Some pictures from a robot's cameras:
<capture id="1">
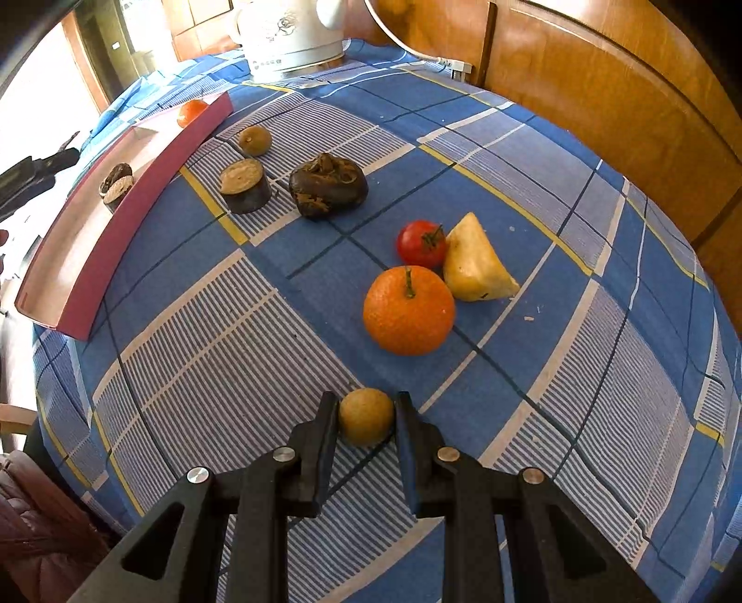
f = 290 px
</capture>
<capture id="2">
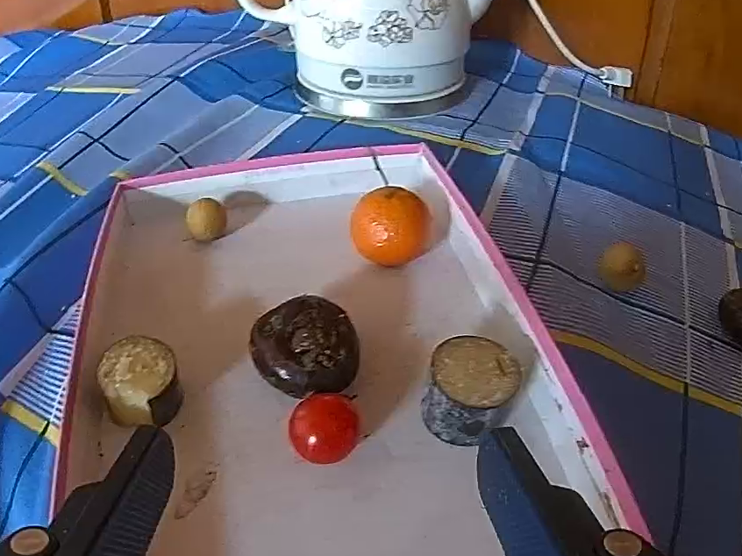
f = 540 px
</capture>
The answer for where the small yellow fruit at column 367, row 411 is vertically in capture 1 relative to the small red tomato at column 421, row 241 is down.
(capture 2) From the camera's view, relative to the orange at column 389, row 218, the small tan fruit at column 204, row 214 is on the left.
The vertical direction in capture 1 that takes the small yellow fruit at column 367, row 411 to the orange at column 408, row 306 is up.
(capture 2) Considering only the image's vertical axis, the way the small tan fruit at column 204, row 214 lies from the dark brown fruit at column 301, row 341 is up.
